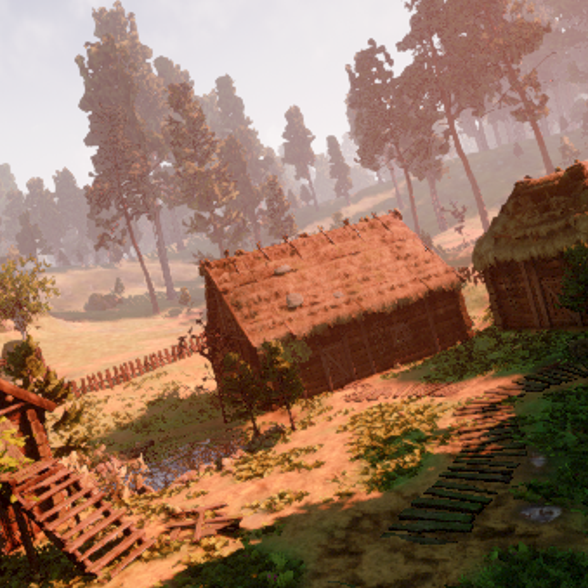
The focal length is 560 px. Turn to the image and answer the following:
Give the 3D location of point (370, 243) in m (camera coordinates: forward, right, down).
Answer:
(32.63, 4.12, -2.85)

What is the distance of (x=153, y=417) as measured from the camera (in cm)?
3070

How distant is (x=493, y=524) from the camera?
36.1 feet

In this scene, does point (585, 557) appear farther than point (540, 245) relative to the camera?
No

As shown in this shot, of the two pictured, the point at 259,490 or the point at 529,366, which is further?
the point at 529,366

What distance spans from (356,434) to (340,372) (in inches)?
396

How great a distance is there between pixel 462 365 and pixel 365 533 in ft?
46.2

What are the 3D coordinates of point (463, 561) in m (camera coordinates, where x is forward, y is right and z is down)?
(9.47, 2.68, 4.36)

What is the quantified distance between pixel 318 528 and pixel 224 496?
157 inches

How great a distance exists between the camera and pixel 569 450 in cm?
1346

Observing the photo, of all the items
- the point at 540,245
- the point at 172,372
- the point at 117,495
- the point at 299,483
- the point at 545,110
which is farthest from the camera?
the point at 545,110

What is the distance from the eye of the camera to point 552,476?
1241 cm

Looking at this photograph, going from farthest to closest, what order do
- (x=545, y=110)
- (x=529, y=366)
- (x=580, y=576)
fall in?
(x=545, y=110) > (x=529, y=366) > (x=580, y=576)

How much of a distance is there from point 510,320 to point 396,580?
785 inches

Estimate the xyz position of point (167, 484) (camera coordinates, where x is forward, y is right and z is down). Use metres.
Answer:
(21.78, -5.19, 7.68)

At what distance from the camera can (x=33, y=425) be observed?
1570cm

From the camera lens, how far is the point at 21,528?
12425 millimetres

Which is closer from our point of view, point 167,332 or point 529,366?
point 529,366

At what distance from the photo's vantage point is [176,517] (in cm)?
1424

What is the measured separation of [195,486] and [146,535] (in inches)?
178

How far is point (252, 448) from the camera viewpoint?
21.1 m

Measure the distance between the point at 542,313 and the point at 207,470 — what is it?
1614 cm

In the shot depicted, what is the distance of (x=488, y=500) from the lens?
38.9 feet
